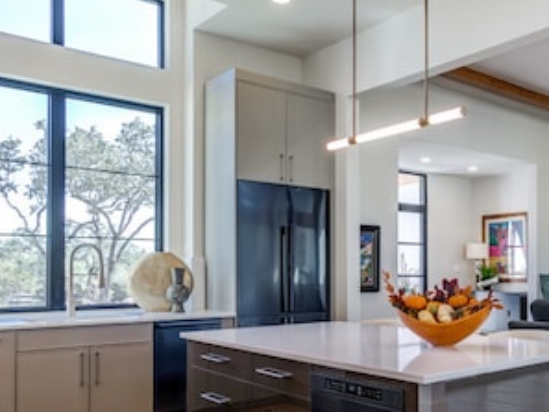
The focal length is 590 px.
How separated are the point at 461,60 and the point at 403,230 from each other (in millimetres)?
4908

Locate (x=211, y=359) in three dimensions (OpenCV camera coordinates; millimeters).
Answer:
(-323, 833, 3254)

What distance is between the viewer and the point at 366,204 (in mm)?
5822

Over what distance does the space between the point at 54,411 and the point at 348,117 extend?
332cm

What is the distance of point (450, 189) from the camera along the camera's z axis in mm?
9318

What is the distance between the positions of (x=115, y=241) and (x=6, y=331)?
1351 millimetres

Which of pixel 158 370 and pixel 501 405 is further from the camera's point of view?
pixel 158 370

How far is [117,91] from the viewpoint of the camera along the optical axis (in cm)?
534

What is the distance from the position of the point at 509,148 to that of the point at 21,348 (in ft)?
19.0

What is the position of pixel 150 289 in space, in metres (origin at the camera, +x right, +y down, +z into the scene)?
(-0.96, 0.69, 5.01)

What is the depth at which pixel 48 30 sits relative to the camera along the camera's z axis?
17.1 ft

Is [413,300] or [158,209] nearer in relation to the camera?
[413,300]

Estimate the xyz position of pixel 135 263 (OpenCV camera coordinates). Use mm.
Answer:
(-1130, 505, 5309)

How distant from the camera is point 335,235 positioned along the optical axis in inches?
217

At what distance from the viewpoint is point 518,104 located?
713 centimetres

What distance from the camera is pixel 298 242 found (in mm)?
5176

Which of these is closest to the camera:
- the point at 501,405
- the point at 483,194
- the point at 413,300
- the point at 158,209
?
the point at 501,405

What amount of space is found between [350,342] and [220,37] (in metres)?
3.64

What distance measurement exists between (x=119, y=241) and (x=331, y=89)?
2.30m

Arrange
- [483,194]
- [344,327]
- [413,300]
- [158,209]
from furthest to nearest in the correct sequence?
[483,194], [158,209], [344,327], [413,300]

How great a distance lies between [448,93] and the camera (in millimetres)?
6592

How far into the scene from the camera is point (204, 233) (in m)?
5.35

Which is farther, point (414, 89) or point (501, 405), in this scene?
point (414, 89)
